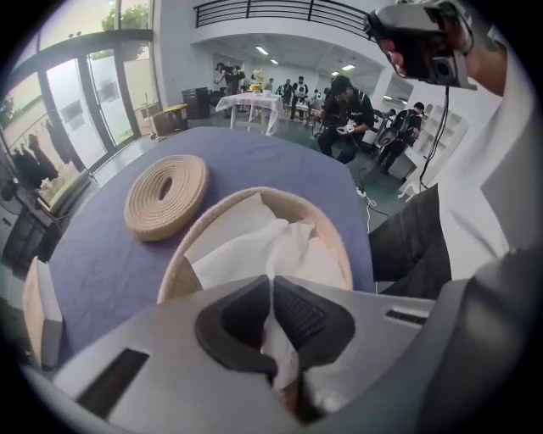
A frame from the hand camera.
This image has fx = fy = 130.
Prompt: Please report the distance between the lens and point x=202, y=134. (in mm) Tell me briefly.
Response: Along the camera's viewing axis, point x=202, y=134 is 392 mm out.

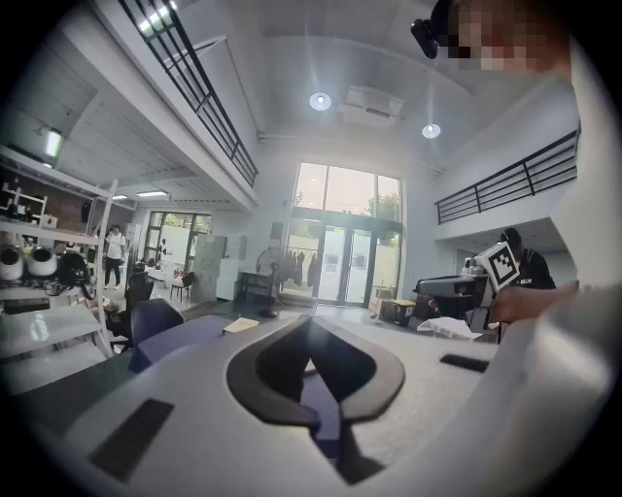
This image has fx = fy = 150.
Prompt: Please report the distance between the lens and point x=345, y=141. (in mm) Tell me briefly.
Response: Along the camera's viewing axis, point x=345, y=141 is 3997 mm out.

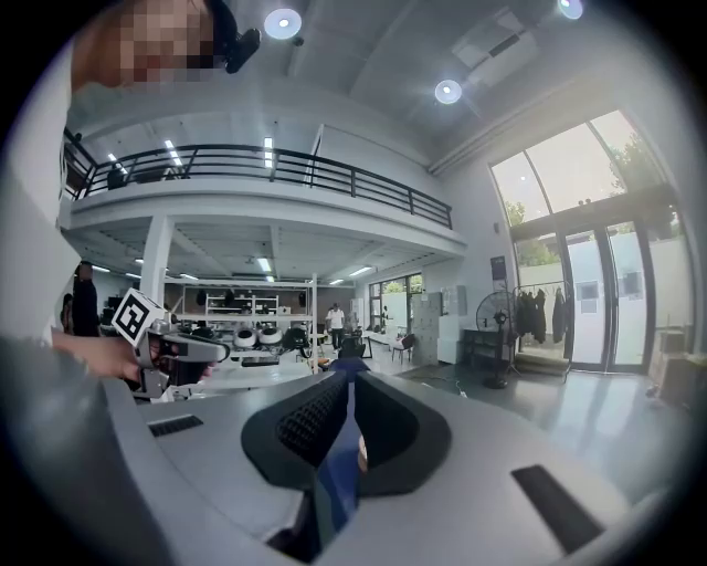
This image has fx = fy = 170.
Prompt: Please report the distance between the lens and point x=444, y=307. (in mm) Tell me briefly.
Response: Along the camera's viewing axis, point x=444, y=307 is 3617 mm out.

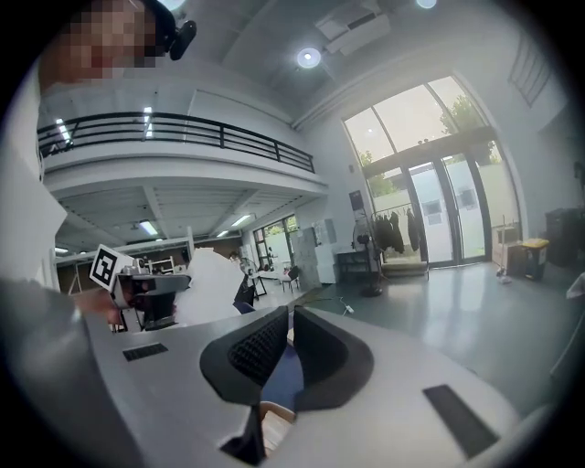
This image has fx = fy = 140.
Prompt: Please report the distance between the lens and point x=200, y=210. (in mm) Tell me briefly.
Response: Along the camera's viewing axis, point x=200, y=210 is 3262 mm out.

